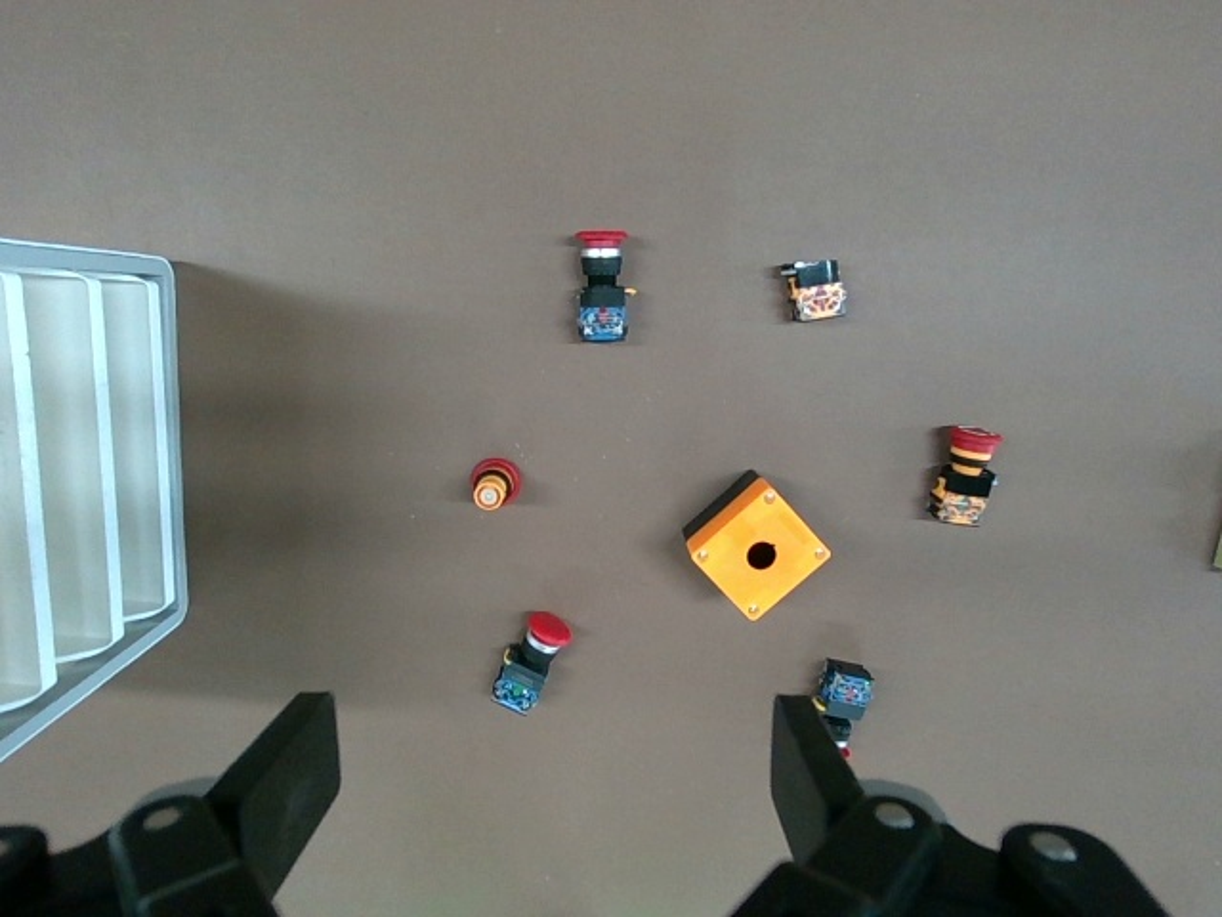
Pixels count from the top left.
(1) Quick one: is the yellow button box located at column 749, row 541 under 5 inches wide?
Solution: Yes.
